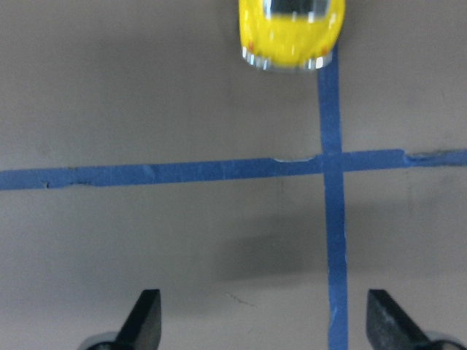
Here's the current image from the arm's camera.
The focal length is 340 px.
Relative to my fingers, the car is on my right.
